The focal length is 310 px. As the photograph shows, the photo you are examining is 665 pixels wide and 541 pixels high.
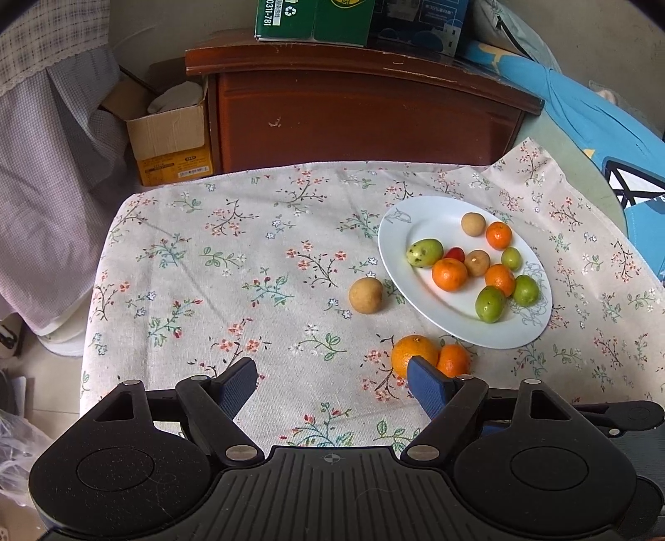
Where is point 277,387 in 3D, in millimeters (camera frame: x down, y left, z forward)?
(69, 39, 205)

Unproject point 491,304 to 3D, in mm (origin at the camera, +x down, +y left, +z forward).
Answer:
(15, -137, 244)

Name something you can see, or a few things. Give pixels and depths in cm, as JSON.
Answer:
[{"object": "wooden cabinet", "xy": [366, 112], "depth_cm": 32.9}, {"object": "cardboard box", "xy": [170, 141], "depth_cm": 38.9}, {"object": "white plate", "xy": [420, 217], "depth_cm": 33.2}, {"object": "brown fruit", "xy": [366, 294], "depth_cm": 24.0}]

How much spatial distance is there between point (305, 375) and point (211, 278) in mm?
120

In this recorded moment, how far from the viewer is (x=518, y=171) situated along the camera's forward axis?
0.398 metres

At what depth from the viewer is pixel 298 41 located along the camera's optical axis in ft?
0.778

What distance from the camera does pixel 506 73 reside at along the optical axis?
386 millimetres

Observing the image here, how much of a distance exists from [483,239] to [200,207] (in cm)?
32.4

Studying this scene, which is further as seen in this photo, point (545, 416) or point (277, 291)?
point (277, 291)

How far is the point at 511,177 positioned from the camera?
417 millimetres

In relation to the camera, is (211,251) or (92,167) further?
(92,167)

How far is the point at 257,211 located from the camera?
0.316 m

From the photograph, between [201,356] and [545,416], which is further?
[201,356]

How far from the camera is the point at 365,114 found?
33.1cm

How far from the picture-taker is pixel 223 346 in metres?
0.219

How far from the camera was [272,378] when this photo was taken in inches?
8.22

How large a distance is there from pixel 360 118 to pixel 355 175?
0.241ft

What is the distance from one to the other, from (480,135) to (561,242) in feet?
0.662
